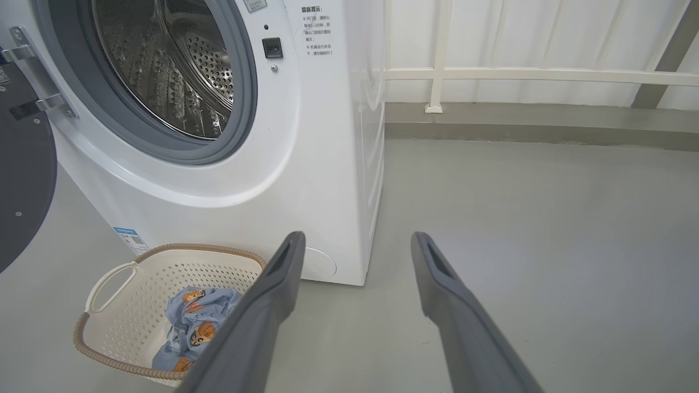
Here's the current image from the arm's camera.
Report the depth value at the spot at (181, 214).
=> 50.1 cm
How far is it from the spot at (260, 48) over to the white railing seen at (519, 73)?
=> 100.2 cm
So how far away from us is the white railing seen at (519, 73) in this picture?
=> 95.3 cm
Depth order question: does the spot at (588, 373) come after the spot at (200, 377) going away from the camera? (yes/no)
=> yes
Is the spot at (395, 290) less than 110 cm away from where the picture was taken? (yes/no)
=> yes
